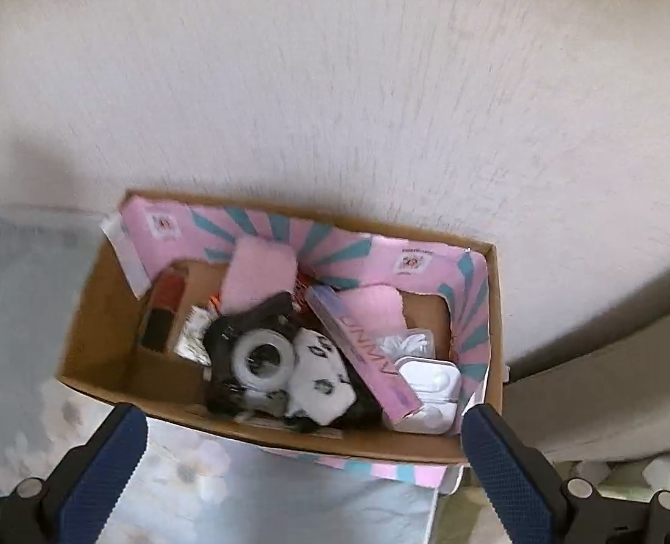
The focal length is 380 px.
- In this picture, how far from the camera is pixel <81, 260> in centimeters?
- 36.0 centimetres
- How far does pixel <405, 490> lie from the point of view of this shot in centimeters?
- 27.0 centimetres
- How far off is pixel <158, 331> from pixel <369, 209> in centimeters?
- 22.1 centimetres
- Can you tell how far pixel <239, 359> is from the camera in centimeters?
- 24.8 centimetres
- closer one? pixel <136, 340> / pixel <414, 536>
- pixel <414, 536>
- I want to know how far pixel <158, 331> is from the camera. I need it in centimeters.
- 32.2 centimetres
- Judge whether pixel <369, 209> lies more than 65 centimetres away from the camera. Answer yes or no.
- no
